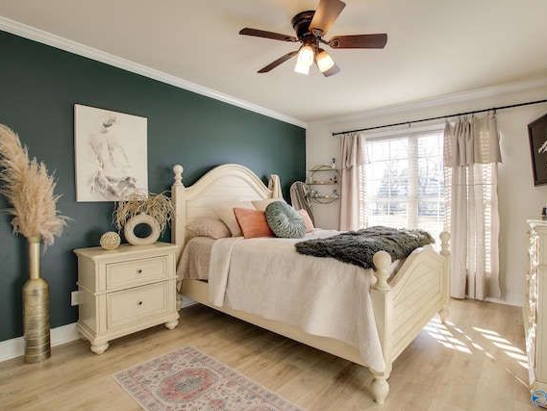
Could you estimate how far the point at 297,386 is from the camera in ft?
6.08

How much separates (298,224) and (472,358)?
1.76 m

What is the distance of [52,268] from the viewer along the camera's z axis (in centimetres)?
242

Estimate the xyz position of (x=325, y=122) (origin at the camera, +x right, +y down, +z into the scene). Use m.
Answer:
(0.87, -1.37, 4.82)

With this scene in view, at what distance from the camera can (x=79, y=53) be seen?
2533 mm

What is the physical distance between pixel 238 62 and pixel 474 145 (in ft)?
9.26

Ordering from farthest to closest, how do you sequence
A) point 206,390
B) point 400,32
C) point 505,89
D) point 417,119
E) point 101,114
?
point 417,119 > point 505,89 > point 101,114 > point 400,32 > point 206,390

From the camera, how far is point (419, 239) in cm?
245

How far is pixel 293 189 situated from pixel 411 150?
5.95ft

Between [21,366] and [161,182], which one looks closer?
[21,366]

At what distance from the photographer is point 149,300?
2.55 meters

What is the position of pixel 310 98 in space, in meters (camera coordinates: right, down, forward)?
(0.48, -1.37, 3.73)

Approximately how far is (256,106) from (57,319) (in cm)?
321

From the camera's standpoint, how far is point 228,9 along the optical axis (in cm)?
198

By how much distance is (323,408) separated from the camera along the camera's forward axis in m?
1.65

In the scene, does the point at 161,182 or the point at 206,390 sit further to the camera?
the point at 161,182

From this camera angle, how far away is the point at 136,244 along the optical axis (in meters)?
2.69

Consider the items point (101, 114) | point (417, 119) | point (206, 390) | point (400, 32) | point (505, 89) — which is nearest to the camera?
point (206, 390)

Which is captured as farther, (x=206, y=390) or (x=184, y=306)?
(x=184, y=306)

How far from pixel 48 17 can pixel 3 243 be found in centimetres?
165

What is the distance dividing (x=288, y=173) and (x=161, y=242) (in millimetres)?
2385

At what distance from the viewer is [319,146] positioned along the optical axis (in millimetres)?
4926

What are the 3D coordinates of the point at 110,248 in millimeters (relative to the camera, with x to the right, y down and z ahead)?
(-1337, 355, 2447)
